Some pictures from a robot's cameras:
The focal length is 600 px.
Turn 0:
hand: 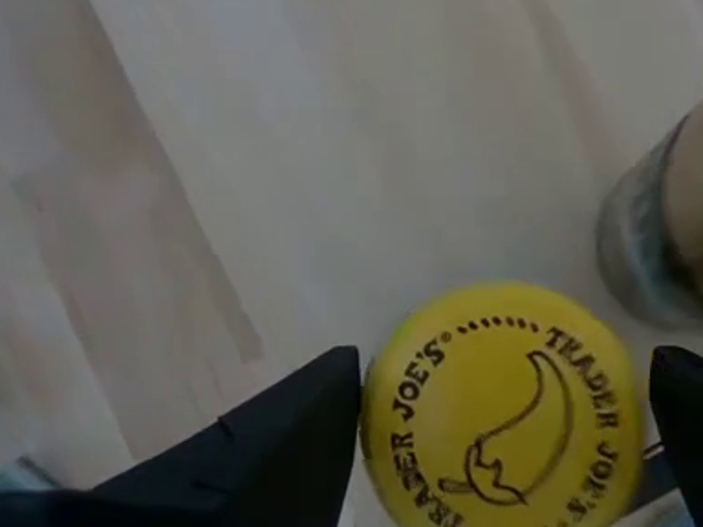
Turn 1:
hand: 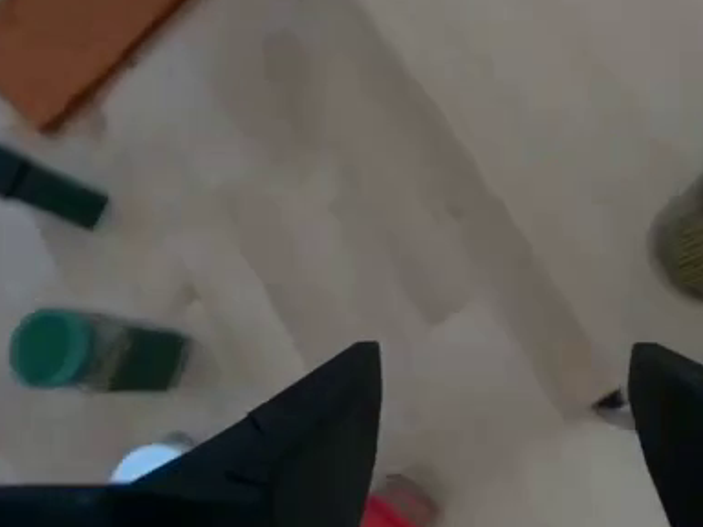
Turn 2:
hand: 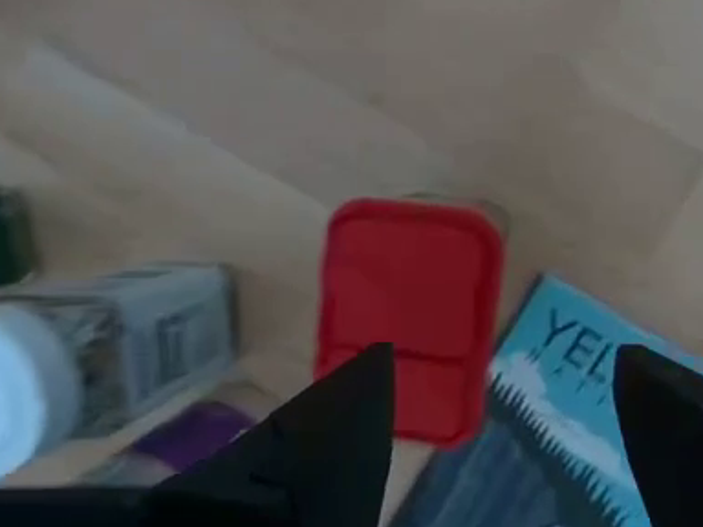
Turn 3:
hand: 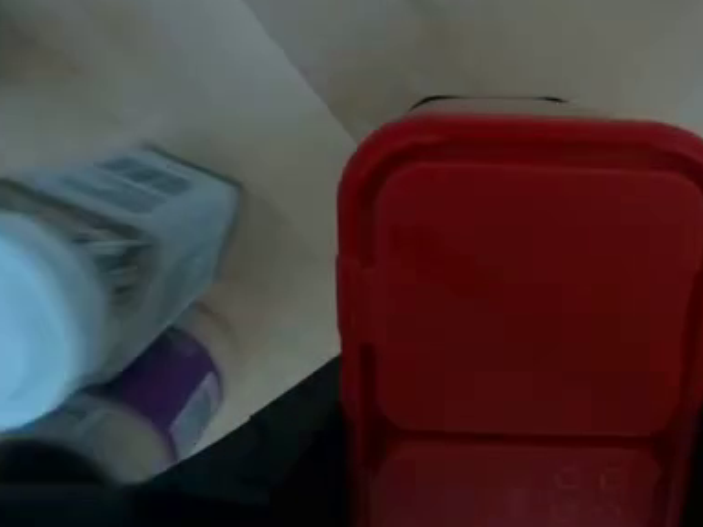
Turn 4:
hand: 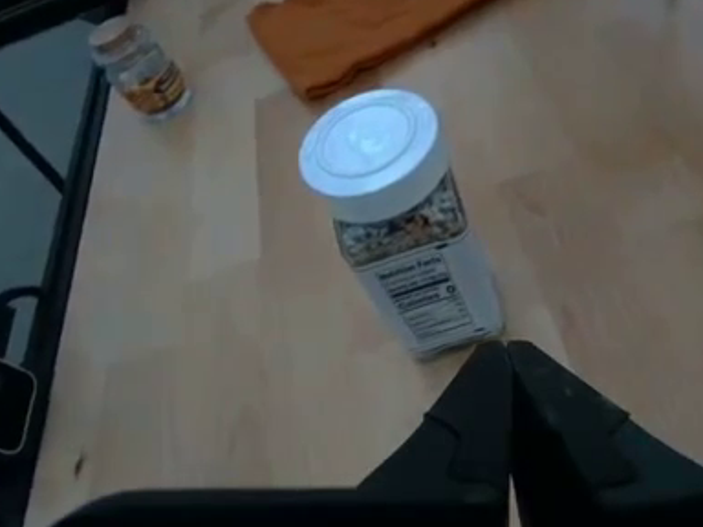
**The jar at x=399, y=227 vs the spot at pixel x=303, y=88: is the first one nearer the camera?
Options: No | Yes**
Yes

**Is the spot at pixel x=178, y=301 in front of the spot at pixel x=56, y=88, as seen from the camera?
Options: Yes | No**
Yes

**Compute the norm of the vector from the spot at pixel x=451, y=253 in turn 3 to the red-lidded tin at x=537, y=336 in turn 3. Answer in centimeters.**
1.5 centimetres.

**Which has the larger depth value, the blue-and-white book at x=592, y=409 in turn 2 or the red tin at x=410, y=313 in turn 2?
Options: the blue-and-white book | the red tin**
the blue-and-white book

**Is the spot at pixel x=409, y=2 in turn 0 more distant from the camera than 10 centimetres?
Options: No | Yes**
Yes

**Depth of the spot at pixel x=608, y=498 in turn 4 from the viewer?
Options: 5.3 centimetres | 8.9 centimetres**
5.3 centimetres

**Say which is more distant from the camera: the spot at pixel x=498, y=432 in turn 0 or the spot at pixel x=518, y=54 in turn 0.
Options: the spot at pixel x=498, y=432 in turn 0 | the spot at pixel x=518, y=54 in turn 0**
the spot at pixel x=518, y=54 in turn 0

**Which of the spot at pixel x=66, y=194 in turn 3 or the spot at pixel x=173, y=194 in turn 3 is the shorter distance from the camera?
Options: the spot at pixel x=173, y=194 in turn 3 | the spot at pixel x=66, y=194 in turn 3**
the spot at pixel x=66, y=194 in turn 3

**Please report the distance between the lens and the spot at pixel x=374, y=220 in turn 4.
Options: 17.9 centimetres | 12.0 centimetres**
17.9 centimetres

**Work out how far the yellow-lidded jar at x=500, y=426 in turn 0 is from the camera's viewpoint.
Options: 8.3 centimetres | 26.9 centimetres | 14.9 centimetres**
8.3 centimetres

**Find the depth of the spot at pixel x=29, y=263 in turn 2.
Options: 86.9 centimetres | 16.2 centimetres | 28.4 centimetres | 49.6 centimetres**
28.4 centimetres

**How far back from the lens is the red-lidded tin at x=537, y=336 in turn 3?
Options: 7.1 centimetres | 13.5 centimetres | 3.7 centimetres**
7.1 centimetres

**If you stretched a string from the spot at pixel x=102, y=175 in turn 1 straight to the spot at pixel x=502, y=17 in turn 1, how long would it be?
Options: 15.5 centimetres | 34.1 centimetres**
34.1 centimetres

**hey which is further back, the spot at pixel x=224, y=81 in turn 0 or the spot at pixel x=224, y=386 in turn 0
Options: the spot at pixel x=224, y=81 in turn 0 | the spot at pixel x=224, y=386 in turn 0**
the spot at pixel x=224, y=386 in turn 0

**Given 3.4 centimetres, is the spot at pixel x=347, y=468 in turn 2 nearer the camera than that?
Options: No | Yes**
No

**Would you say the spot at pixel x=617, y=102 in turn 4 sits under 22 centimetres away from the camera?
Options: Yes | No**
No

